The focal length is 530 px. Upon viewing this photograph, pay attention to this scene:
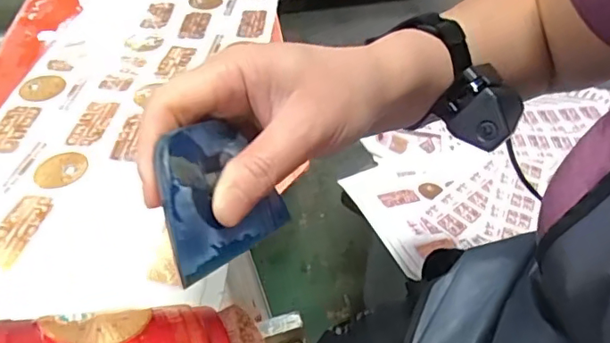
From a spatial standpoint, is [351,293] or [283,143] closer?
[283,143]

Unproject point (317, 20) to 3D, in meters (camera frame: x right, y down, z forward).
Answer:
(0.043, -0.541, 1.910)

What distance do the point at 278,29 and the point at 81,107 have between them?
0.703ft

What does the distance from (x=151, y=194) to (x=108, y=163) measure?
194mm

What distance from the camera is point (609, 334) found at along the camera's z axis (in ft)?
0.693

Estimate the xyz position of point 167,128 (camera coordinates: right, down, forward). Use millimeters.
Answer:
(-58, -18, 224)

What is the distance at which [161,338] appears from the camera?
189 mm

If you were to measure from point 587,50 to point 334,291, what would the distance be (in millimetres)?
890

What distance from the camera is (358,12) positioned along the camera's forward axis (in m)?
2.047

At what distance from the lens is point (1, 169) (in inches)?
15.30

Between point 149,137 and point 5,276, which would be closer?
point 149,137

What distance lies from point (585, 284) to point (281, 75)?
160 mm

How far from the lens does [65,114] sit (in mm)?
442

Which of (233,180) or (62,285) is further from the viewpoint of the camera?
(62,285)

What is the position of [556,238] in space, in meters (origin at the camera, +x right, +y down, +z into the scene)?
(0.119, 0.032, 0.251)

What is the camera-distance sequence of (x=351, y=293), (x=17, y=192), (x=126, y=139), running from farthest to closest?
1. (x=351, y=293)
2. (x=126, y=139)
3. (x=17, y=192)

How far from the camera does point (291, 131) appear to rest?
0.238 metres

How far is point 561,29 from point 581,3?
54 mm

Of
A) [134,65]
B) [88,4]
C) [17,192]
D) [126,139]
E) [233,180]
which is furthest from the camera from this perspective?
[88,4]

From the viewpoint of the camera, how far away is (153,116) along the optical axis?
0.224 m

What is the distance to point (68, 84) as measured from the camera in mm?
474

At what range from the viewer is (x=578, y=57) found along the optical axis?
0.389 meters
